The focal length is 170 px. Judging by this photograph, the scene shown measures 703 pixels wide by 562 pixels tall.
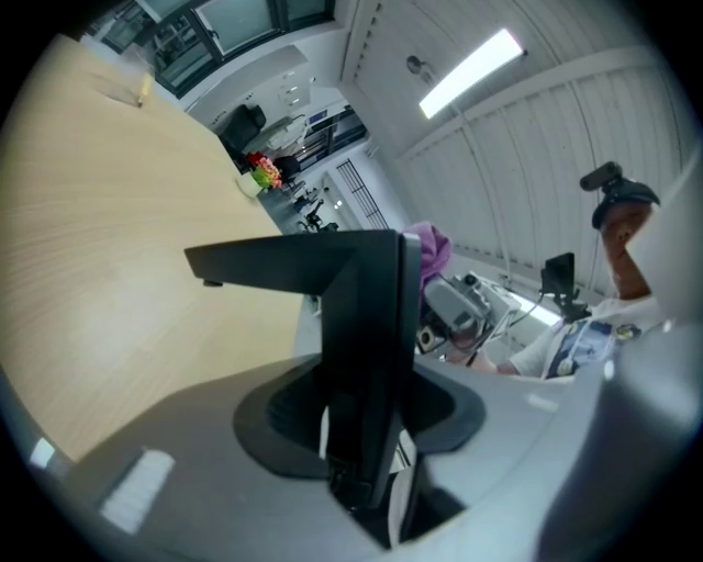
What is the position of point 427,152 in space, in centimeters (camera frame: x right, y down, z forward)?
(105.6, -176.5, 190.8)

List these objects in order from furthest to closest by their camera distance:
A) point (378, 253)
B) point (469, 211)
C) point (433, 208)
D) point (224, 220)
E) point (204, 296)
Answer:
point (433, 208) → point (469, 211) → point (224, 220) → point (204, 296) → point (378, 253)

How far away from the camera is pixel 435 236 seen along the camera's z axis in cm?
14.2

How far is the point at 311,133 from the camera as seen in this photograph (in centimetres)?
340.5

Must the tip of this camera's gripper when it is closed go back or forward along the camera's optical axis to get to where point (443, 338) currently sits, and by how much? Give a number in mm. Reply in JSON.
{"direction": "forward", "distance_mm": 95}

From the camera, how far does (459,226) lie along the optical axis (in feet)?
7.669

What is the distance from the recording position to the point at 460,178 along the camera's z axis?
174.0 centimetres

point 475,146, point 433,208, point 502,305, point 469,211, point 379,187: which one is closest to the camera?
point 502,305

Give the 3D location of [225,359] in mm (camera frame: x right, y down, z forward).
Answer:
(-181, 119, 187)

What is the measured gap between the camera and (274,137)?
2135 millimetres

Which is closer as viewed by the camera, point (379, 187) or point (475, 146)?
point (475, 146)

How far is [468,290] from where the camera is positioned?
0.696 ft

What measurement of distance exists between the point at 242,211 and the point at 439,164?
8.122 feet

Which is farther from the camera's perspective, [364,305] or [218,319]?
[218,319]

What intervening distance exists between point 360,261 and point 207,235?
0.398 metres

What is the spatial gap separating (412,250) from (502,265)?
2592 millimetres

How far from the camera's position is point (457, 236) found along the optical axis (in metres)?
2.530

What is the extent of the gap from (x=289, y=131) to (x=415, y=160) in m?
2.198

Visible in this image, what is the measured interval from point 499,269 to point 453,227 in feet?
3.446

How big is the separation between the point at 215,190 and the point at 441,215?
305.1 centimetres

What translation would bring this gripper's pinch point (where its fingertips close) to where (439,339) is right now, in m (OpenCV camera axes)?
(0.112, 0.034, 0.096)

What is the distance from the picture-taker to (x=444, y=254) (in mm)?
142

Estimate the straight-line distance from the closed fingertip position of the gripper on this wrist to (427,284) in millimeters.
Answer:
93

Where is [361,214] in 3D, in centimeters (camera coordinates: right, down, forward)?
(25.8, -182.9, 472.2)

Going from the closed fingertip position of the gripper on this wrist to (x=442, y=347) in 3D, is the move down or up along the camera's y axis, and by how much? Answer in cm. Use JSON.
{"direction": "down", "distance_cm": 4.7}

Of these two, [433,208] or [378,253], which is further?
[433,208]

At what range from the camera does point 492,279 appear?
215.9 cm
